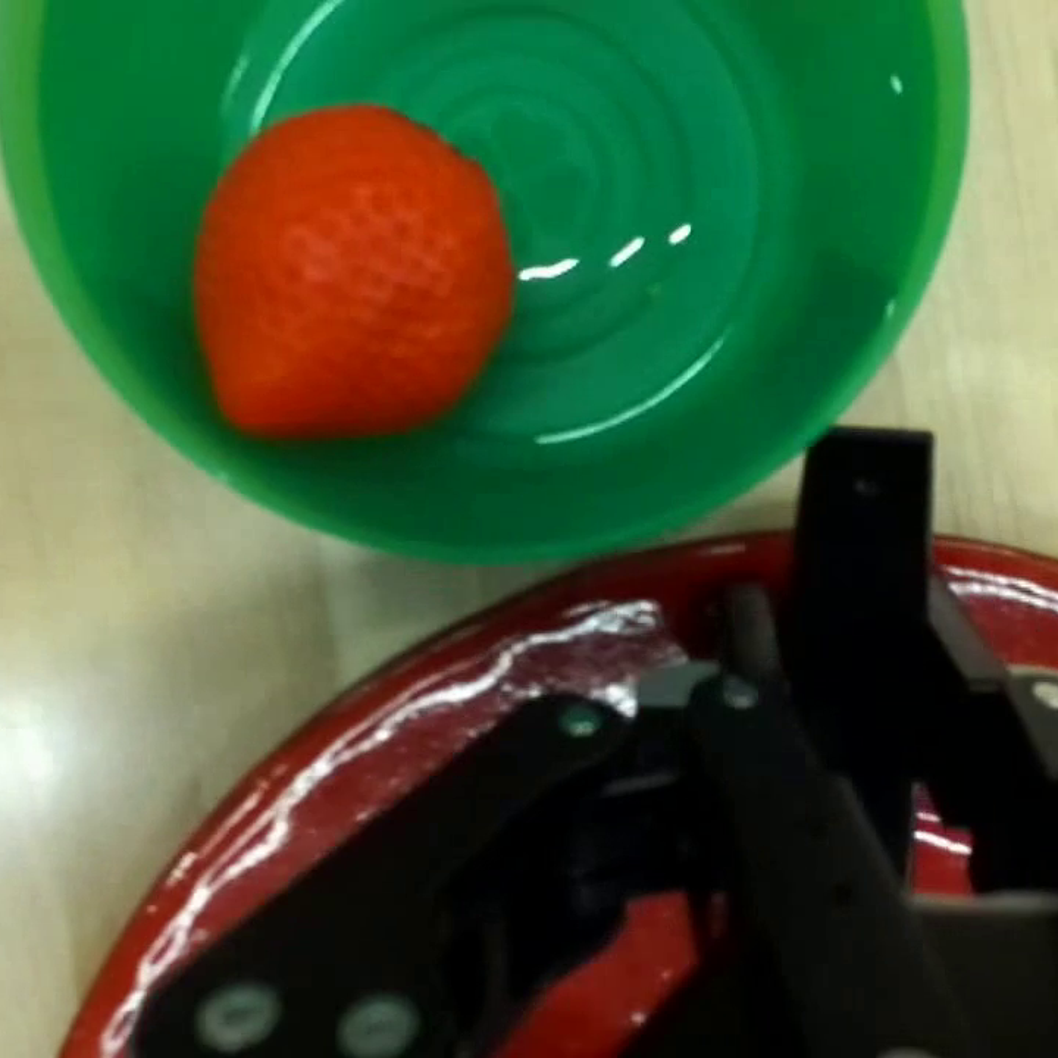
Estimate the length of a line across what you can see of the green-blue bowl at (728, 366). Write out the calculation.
Actual size ≈ 12.0 cm
Opposite edges: (43, 282), (927, 282)
Size in the image = 927 - 43 = 884 px
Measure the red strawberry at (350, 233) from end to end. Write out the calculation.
Actual size ≈ 4.3 cm
Opposite edges: (343, 108), (363, 435)
Size in the image = sqrt((363 - 343)^2 + (435 - 108)^2) = 328 px
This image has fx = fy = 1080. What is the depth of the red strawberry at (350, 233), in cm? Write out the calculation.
Distance = focal length * actual size / size in the image = 1080 * 4.3 / 328 = 14.2 cm
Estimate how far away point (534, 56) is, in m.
0.182
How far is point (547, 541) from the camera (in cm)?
15.7
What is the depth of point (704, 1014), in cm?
8.2
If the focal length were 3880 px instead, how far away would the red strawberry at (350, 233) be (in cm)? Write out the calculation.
Distance = focal length * actual size / size in the image = 3880 * 4.3 / 328 = 50.9 cm
